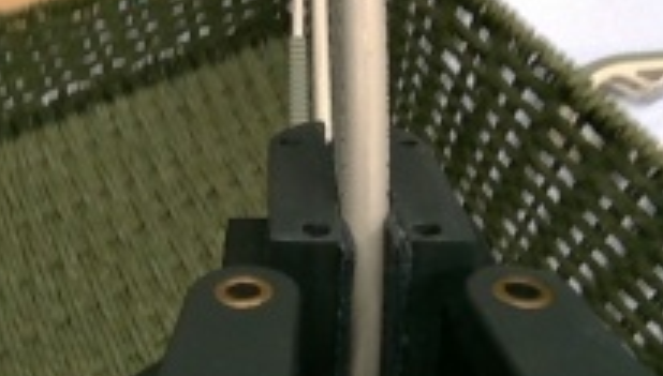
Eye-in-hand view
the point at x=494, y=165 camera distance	28 centimetres.
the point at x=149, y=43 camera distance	34 centimetres.
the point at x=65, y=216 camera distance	31 centimetres.
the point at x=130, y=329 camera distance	28 centimetres.
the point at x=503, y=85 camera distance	25 centimetres.
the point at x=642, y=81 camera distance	39 centimetres.
